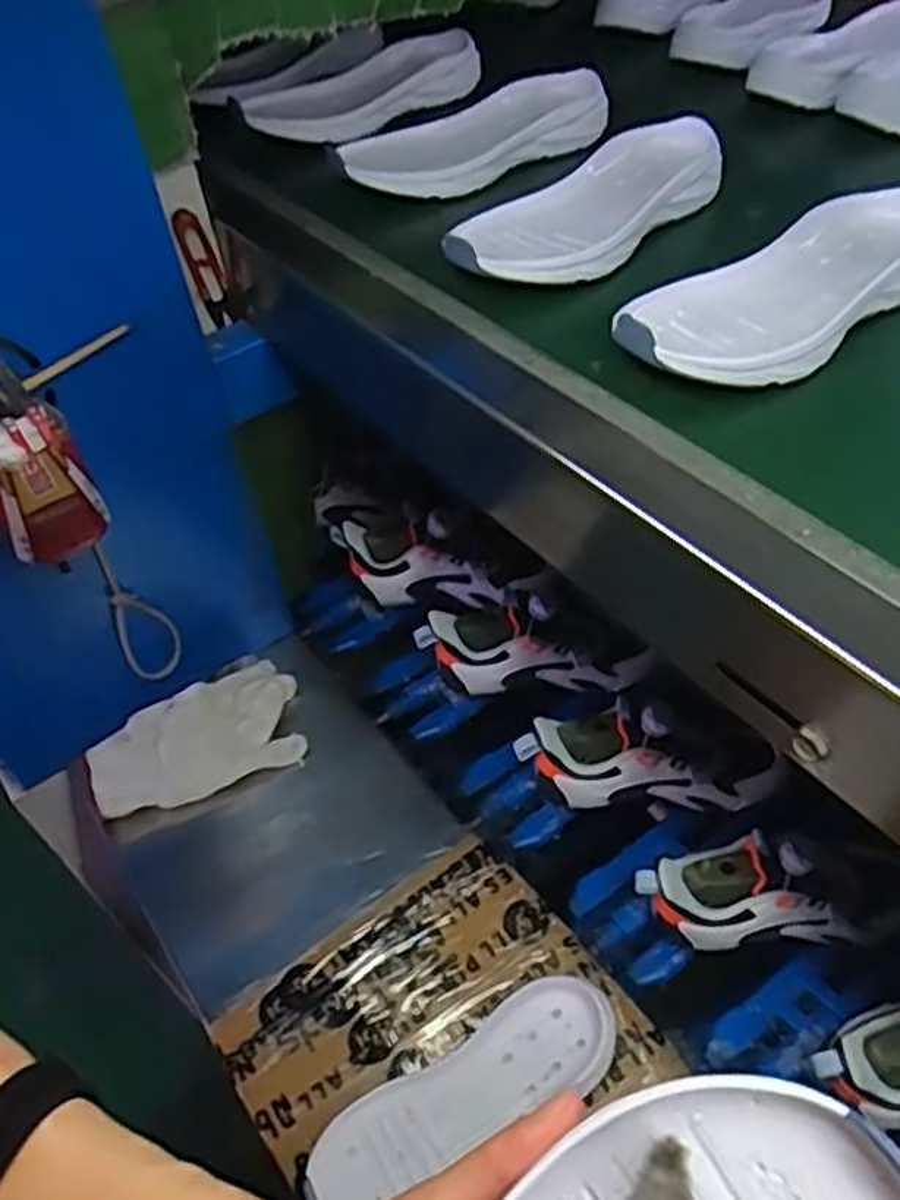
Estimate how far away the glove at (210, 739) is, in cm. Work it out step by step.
Edges: (89, 772), (297, 692)
Actual span ≈ 19.0 cm
Span in the image = √((297 − 89)² + (772 − 692)²) = 223 px
Focal length ≈ 910 px
Distance = focal length × actual span ÷ span in the image = 910 × 19.0 ÷ 223 = 77.5 cm
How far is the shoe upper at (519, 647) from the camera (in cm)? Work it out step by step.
Edges: (435, 657), (652, 653)
Actual span ≈ 19.6 cm
Span in the image = √((652 − 435)² + (657 − 653)²) = 217 px
Distance = focal length × actual span ÷ span in the image = 910 × 19.6 ÷ 217 = 82.2 cm
